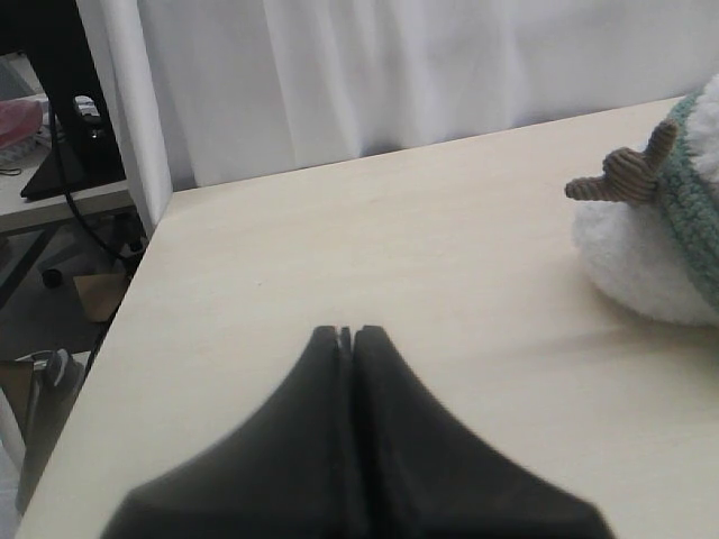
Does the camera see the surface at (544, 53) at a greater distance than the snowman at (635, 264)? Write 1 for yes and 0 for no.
1

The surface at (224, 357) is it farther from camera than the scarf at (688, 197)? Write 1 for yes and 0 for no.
1

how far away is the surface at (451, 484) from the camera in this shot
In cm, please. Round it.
About 6 centimetres.

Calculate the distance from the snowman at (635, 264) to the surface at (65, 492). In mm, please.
I get 357 millimetres.

